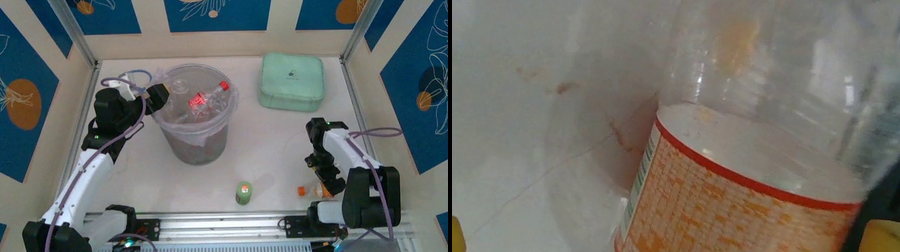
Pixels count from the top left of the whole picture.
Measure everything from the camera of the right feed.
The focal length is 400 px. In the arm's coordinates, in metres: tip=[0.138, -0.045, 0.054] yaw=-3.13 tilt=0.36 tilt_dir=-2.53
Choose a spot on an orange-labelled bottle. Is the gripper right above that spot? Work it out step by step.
Orange-labelled bottle: at (743, 230)
Spot straight below the gripper: (664, 239)
Gap right in the picture ~ 0.014 m
Gap up in the picture ~ 0.007 m
Picture right, in the arm's axes = (cos(yaw), sin(yaw)) = (cos(-3.13), sin(-3.13)) = (-1.000, -0.012)
Picture up, in the arm's axes = (-sin(yaw), cos(yaw)) = (0.012, -1.000)
Move = gap right * picture right + gap up * picture up = 0.014 * (-1.000, -0.012) + 0.007 * (0.012, -1.000) = (-0.014, -0.007) m
Target = tip + move = (0.138, -0.045) + (-0.014, -0.007) = (0.124, -0.052) m
Distance to move = sqrt((-0.014)**2 + (-0.007)**2) = 0.016 m
Lined up (within 0.02 m)? 0.016 < 0.02, so yes
